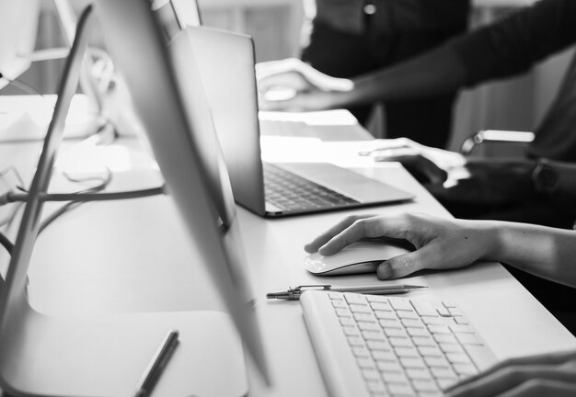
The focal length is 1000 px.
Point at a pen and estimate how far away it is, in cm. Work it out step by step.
Pixel: (356, 289)
Edge pixels: (266, 295), (424, 286)
Apparent span = √((424 - 266)² + (295 - 286)²) = 158 px
Physical span ≈ 13.8 cm
Distance = focal length × physical span / apparent span = 1000 × 13.8 / 158 = 87.3 cm
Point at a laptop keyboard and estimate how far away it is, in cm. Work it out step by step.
Pixel: (299, 191)
Edge pixels: (264, 182), (357, 203)
Apparent span = √((357 - 264)² + (203 - 182)²) = 95 px
Physical span ≈ 10.7 cm
Distance = focal length × physical span / apparent span = 1000 × 10.7 / 95 = 112.6 cm
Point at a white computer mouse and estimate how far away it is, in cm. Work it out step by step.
Pixel: (354, 258)
Edge pixels: (305, 267), (409, 247)
Apparent span = √((409 - 305)² + (267 - 247)²) = 106 px
Physical span ≈ 9.7 cm
Distance = focal length × physical span / apparent span = 1000 × 9.7 / 106 = 91.5 cm
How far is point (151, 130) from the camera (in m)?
0.635
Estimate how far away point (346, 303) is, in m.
0.831
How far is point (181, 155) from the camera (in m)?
0.634
